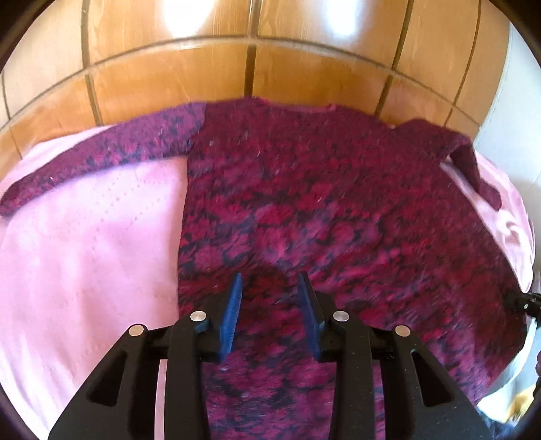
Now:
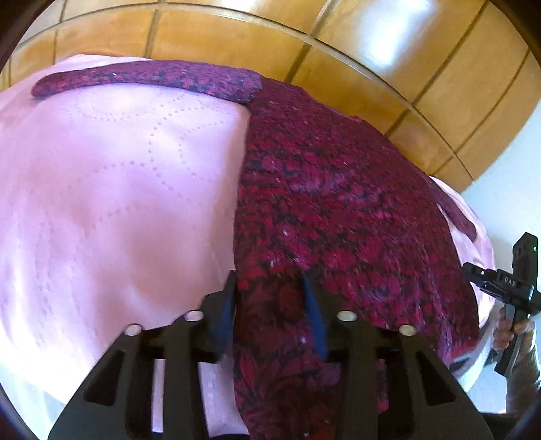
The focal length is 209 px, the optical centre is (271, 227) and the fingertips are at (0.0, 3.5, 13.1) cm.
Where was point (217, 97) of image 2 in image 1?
[155, 159]
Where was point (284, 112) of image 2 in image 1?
[225, 153]
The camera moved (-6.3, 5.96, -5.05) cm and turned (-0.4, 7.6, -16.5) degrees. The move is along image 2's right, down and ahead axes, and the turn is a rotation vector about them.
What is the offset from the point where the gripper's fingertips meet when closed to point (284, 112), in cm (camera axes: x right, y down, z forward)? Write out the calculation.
Same point in image 1: (225, 153)
Lens distortion: large, but it mostly cancels out here
Without the rotation = (225, 153) rotated by (0.4, -7.6, 16.5) degrees = (220, 135)
Shift in x = 220 − 284 = -64 px
Pixels from centre = 220 − 271 = -51 px
Depth = (focal length × move right − pixels from centre × move ahead) ÷ shift = (209 × (-6.3) − (-51) × (-5.05)) ÷ (-64) = (-1316.7 − 257.55) ÷ (-64) = -1574.25 ÷ (-64) = 24.6 cm
Right of the camera ≈ 1.7 cm
Down from the camera ≈ -15.1 cm
From the fingertips = (right, down, depth) − fingertips = (1.7, -15.1, 24.6) − (0.0, 3.5, 13.1) = (1.7, -18.6, 11.5) cm
Would the fingertips close on that exact spot? no
